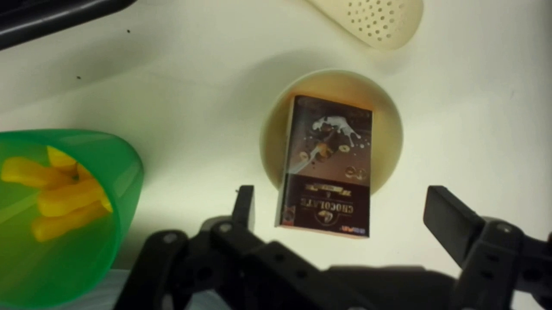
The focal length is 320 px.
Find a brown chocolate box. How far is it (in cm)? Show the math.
Location: (324, 190)
Endpoints: (322, 230), (338, 102)
Span in pixels = sqrt((338 - 322)**2 + (230 - 102)**2) = 129 px
Physical span ~ 6.6 cm
Distance from the camera = focal length * physical span / span in pixels = 320 * 6.6 / 129 = 16.4 cm
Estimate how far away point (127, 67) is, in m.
0.188
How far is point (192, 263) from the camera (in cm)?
11.0
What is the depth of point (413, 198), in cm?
23.4
